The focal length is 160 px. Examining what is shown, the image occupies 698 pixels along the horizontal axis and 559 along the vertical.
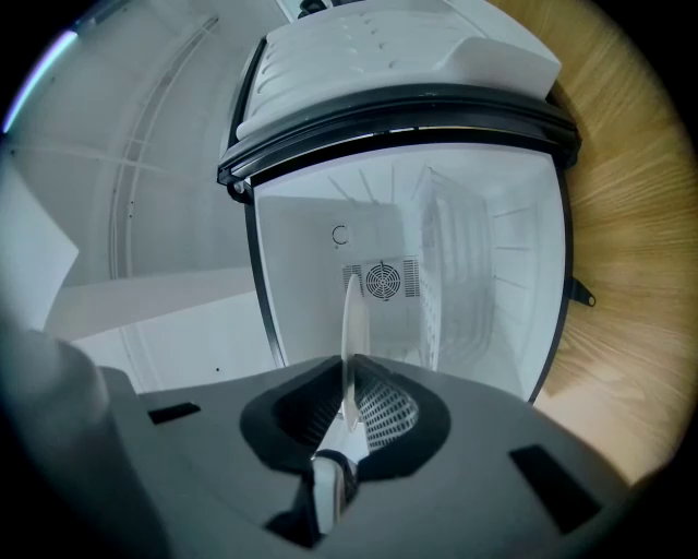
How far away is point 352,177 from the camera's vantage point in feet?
0.650

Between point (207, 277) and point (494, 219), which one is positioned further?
point (207, 277)

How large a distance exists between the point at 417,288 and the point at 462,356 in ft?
0.708

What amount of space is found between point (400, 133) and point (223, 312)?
117.42 inches

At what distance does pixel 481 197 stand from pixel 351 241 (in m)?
0.303

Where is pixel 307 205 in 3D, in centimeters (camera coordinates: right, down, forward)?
(-7.4, -12.6, 27.1)

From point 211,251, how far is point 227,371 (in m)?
2.172

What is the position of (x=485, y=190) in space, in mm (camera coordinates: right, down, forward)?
(251, -160, 231)

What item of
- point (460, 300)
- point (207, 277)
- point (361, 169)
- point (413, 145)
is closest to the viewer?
point (413, 145)

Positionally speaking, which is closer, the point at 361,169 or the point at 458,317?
the point at 361,169

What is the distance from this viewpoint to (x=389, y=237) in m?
0.359

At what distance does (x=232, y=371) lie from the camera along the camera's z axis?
2.190 m

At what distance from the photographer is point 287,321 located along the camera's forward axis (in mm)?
248

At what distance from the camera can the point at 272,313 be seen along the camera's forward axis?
8.94 inches

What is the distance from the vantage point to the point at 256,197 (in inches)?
7.93

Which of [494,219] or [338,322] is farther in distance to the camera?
[338,322]

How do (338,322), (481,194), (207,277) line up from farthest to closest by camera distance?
(207,277) > (338,322) > (481,194)

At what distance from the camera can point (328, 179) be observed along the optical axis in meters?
0.196

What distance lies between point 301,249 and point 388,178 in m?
0.190

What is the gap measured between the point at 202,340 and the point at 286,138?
2.846 metres

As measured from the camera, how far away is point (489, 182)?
20.0 centimetres

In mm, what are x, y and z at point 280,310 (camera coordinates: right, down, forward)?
(-104, 50, 237)

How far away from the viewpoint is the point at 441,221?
32.5 centimetres
